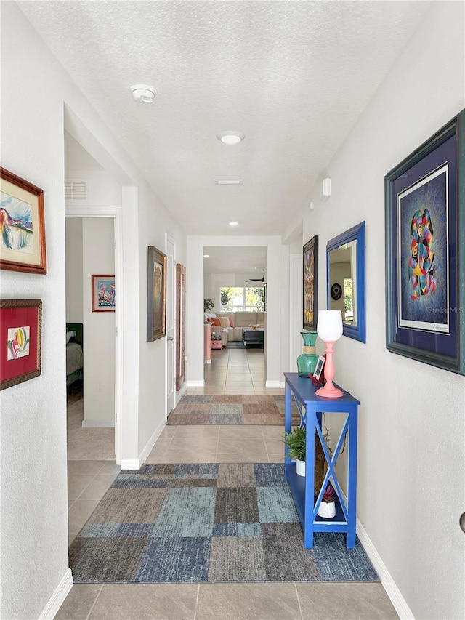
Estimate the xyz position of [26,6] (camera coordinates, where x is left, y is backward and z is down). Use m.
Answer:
(0.76, -1.54, -1.12)

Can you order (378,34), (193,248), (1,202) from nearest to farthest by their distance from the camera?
(1,202) < (378,34) < (193,248)

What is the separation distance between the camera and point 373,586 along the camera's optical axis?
2002mm

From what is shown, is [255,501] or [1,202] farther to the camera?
[255,501]

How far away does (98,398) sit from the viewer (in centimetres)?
459

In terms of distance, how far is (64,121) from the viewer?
2.09 m

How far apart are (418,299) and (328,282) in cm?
158

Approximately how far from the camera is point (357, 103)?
89.7 inches

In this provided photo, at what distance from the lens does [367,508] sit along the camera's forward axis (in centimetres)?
231

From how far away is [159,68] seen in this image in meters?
1.95

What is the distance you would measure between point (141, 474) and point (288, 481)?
1179 millimetres

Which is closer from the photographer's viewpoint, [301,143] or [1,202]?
[1,202]

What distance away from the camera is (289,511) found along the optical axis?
109 inches

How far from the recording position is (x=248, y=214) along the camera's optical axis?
16.7 ft

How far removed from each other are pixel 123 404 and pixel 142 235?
1.43 meters

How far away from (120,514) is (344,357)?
70.5 inches

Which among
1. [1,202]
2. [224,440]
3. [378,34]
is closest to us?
[1,202]

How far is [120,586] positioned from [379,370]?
1649 millimetres

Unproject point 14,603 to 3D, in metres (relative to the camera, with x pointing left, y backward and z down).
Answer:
(0.79, -1.52, 1.07)

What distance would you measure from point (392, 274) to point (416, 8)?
3.30 feet

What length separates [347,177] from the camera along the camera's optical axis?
272 centimetres

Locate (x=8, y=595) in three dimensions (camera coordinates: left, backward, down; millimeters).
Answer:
(791, -1478, 1008)

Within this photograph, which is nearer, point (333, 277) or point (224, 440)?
point (333, 277)
